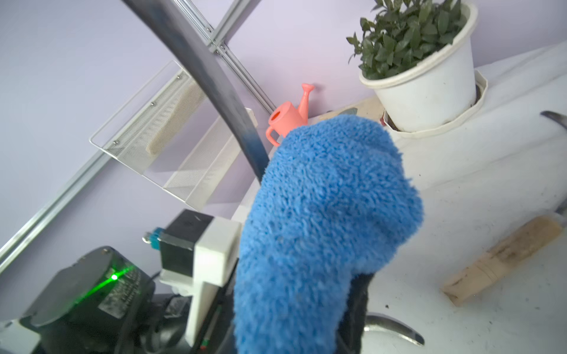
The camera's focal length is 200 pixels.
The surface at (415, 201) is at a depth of 0.063 m.
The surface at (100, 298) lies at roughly 0.140 m from the camera.
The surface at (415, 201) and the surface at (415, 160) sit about 0.364 m from each other.
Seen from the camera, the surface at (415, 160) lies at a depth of 0.363 m.
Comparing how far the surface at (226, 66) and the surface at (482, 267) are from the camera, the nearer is the surface at (482, 267).
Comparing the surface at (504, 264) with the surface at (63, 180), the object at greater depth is the surface at (63, 180).
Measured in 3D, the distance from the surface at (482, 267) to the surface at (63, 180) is 0.797 m.
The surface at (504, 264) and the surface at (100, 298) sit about 0.366 m from each other.
